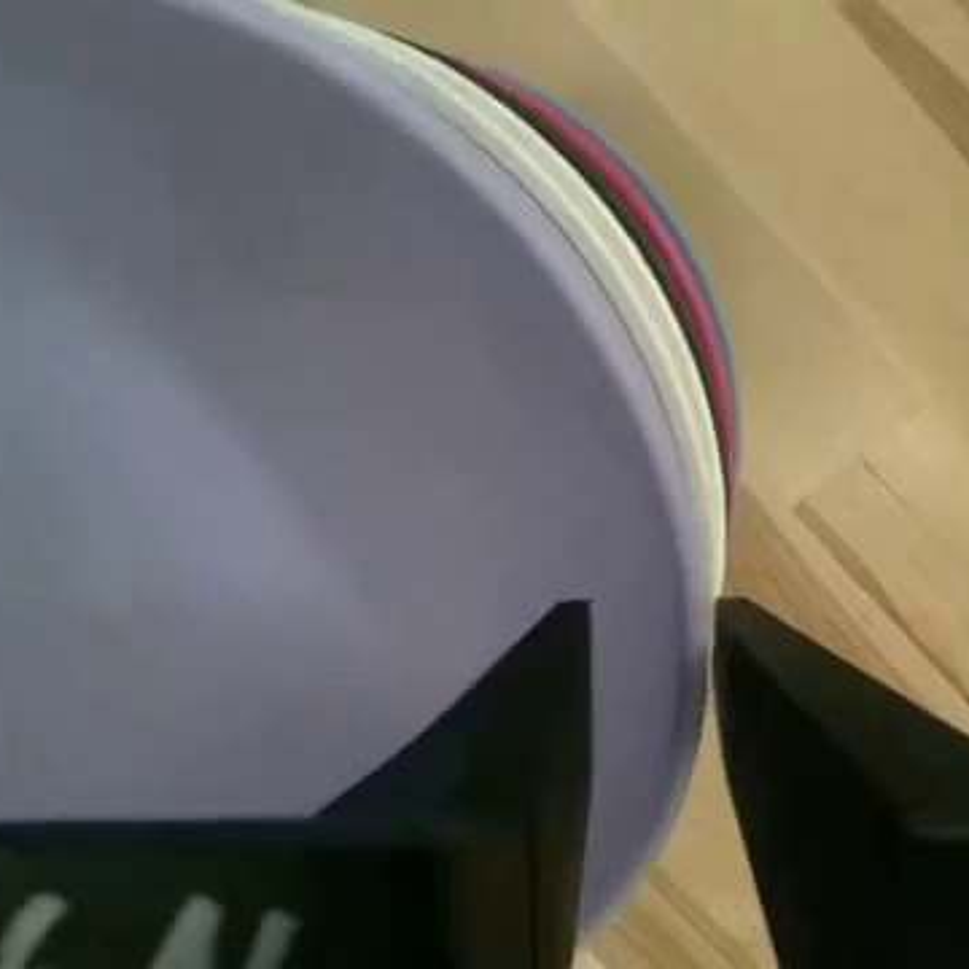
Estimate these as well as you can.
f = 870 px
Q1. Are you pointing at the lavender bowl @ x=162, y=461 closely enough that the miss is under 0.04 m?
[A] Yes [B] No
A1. [B] No

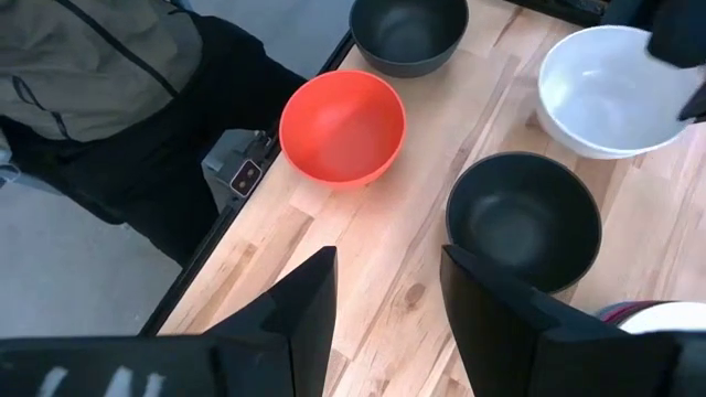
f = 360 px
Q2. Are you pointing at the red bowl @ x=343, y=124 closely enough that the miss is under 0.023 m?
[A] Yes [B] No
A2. [B] No

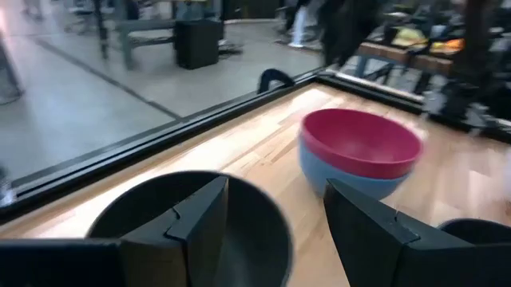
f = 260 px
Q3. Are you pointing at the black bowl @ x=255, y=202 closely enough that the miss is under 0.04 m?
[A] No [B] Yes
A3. [A] No

